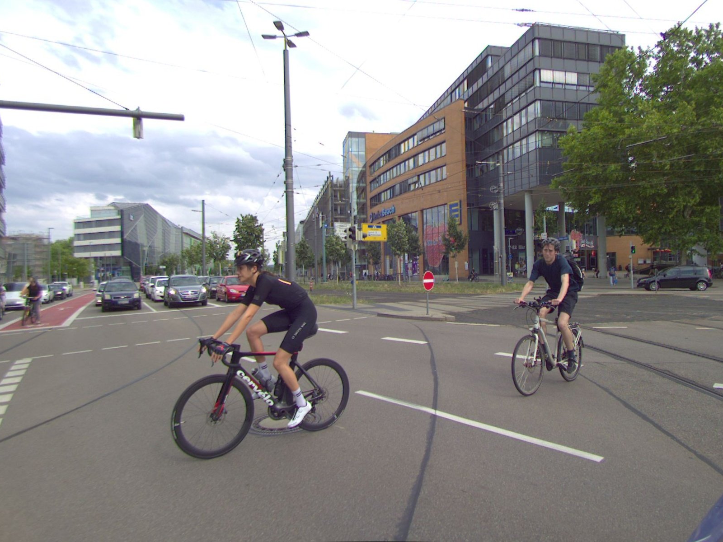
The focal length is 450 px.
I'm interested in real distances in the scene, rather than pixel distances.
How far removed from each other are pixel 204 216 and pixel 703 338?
48936 mm

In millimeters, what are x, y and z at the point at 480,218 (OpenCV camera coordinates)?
(16564, -6976, 61442)

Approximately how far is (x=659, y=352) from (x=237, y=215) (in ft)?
99.3

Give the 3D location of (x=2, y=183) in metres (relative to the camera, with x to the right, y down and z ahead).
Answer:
(-50.22, -11.91, 65.14)

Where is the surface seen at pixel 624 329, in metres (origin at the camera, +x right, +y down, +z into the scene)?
(6.44, 1.36, 10.69)

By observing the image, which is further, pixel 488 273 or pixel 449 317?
pixel 488 273

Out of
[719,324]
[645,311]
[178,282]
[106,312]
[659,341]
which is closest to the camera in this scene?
[659,341]

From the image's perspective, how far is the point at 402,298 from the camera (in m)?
25.0

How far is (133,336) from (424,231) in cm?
5727

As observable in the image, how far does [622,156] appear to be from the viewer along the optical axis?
40065 millimetres

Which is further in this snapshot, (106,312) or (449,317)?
(106,312)

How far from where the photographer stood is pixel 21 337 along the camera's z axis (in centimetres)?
1323

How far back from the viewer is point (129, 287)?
23.9 meters

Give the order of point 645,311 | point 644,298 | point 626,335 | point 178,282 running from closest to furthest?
point 626,335
point 645,311
point 644,298
point 178,282

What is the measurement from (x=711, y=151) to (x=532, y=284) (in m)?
41.1

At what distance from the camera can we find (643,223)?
38.2 metres

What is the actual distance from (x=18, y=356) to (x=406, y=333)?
8.42 m

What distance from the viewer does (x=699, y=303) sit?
55.2 feet

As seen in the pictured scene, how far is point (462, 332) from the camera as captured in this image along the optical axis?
10468mm

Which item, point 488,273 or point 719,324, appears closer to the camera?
point 719,324

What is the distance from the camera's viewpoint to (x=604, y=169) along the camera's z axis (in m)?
35.9

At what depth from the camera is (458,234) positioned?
49000 millimetres

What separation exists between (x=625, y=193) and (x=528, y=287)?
3702 centimetres
